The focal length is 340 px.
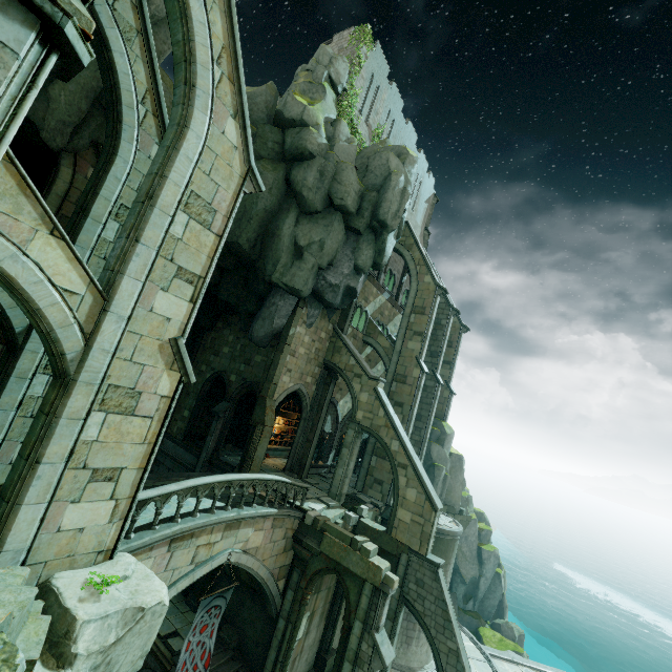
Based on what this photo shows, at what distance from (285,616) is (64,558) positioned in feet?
36.0

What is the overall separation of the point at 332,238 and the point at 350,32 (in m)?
17.4

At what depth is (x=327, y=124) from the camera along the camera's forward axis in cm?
2059

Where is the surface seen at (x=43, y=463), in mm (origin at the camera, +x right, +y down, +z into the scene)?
(-6204, 2707, 7129)

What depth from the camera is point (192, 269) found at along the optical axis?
9289mm

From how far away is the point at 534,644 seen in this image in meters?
38.8

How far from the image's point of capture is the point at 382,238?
69.5ft

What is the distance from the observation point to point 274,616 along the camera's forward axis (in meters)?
15.6

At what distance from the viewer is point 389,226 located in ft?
68.6

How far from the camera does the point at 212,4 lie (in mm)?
8688

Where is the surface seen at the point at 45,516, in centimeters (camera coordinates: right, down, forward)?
(-631, 391, 730)

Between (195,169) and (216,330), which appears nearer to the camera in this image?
(195,169)

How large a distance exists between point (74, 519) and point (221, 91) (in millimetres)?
11426

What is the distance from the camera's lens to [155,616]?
768cm

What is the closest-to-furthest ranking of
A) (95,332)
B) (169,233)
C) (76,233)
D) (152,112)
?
(95,332), (169,233), (76,233), (152,112)

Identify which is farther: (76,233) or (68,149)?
(68,149)

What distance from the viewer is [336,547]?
14578 mm

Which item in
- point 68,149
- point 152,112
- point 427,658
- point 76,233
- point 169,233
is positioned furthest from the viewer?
point 427,658

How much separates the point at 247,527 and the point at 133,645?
6.07m

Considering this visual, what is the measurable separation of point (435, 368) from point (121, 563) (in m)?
23.6

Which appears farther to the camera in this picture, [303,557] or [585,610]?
[585,610]

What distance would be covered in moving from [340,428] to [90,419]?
790 inches

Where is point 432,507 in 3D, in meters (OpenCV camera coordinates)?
(4.82, 8.61, 16.84)
